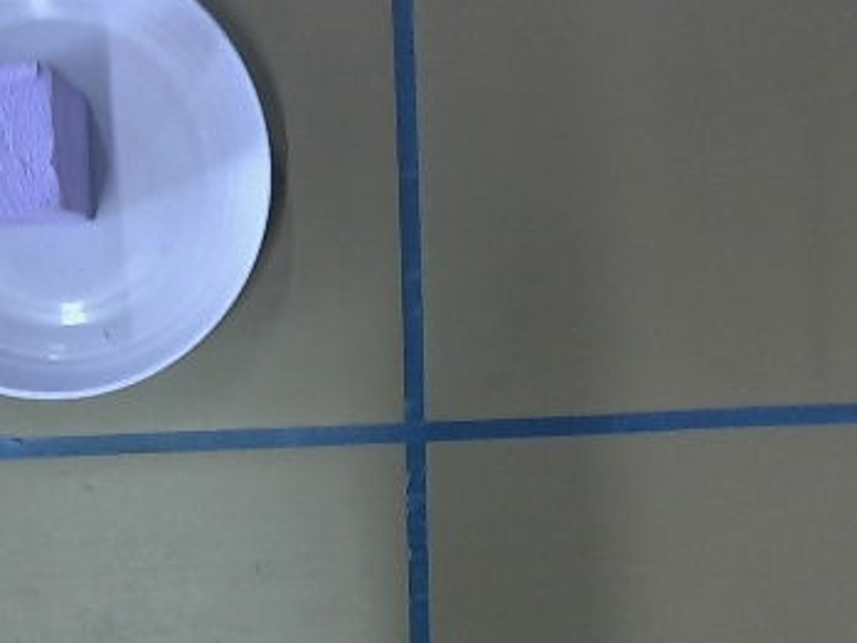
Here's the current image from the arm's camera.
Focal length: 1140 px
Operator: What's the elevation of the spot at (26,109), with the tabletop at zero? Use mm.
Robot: 67 millimetres
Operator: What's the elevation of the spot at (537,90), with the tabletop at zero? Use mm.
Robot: 0 millimetres
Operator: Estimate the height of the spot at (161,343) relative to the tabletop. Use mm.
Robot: 16 millimetres
